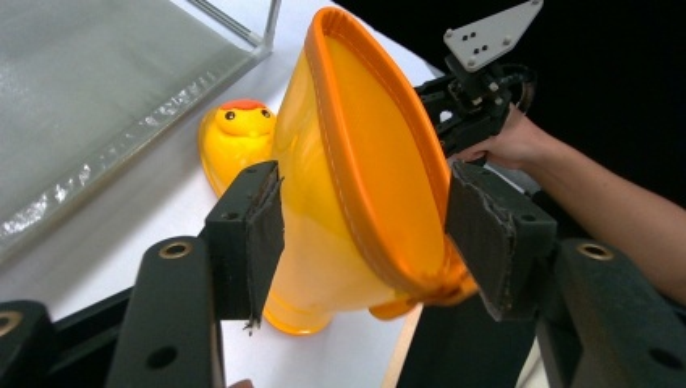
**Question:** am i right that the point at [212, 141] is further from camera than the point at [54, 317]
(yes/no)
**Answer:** Yes

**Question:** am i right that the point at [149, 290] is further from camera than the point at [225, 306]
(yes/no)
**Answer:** No

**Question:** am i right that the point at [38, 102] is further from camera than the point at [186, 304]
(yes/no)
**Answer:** Yes

